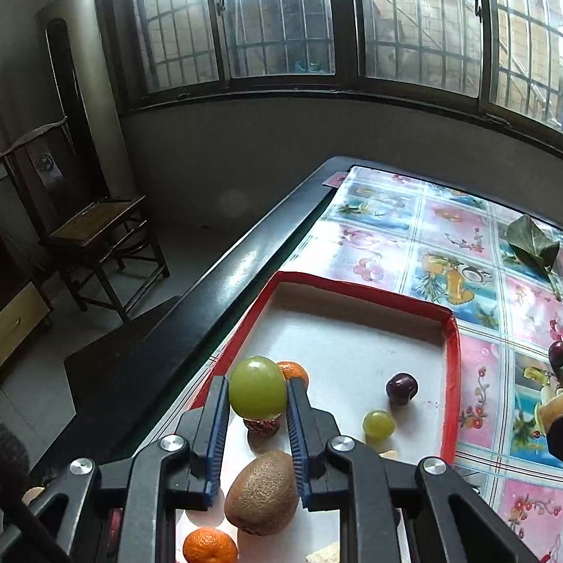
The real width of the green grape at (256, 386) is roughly 22 mm.
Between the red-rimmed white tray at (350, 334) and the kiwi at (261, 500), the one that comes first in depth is the kiwi.
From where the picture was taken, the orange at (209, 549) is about 145 mm away.
